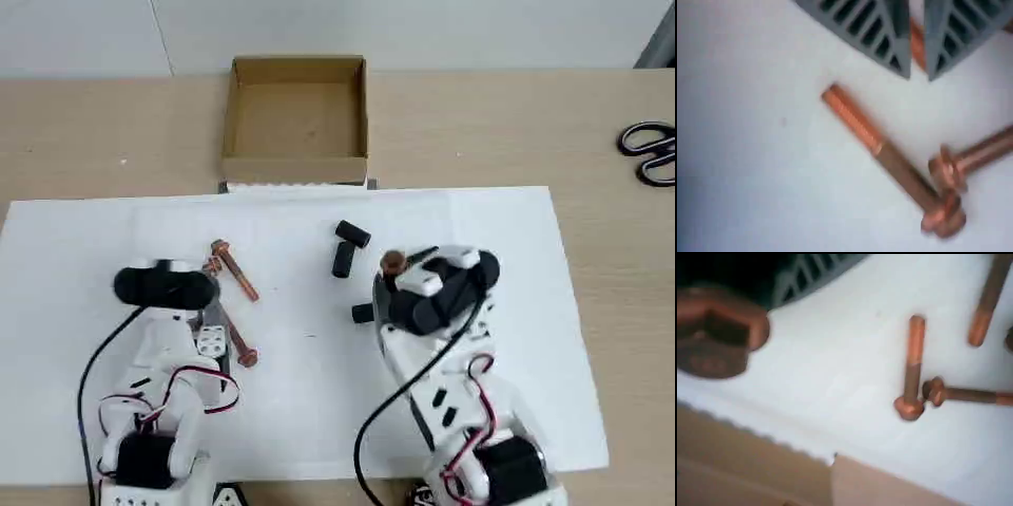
The camera is separated from the point at (796, 66) by 8.4 in.
The range from the camera to the point at (796, 223) is 6.5 in.
The distance from the camera to the point at (987, 216) is 6.9 in.
As far as I can tell, the point at (713, 153) is 7.1 in from the camera.
In this image, the depth of the point at (713, 217) is roughly 6.4 in.
The point at (795, 95) has a depth from the camera of 8.0 in.
The range from the camera to the point at (694, 237) is 6.2 in.
